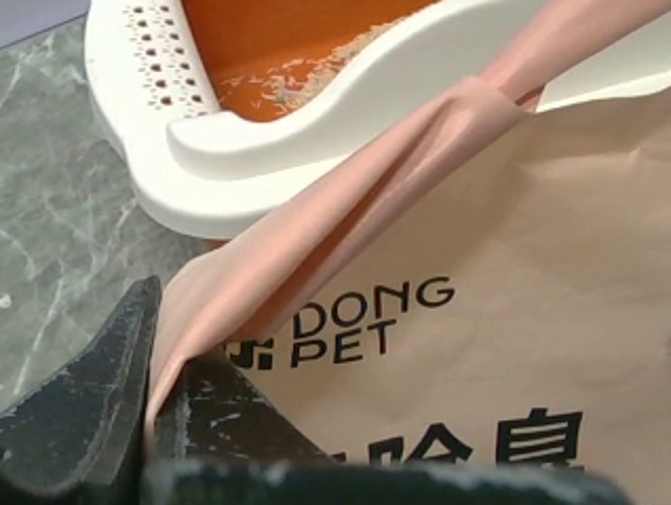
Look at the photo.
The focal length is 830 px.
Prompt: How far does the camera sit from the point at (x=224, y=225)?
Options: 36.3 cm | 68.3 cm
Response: 36.3 cm

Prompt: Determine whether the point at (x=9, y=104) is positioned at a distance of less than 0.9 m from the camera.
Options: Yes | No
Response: Yes

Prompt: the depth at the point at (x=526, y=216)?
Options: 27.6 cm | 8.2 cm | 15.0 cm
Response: 15.0 cm

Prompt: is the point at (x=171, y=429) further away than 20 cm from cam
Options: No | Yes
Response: No

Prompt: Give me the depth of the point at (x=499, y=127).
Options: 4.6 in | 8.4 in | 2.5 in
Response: 4.6 in

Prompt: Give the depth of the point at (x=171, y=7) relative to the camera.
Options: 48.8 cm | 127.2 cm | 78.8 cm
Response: 48.8 cm

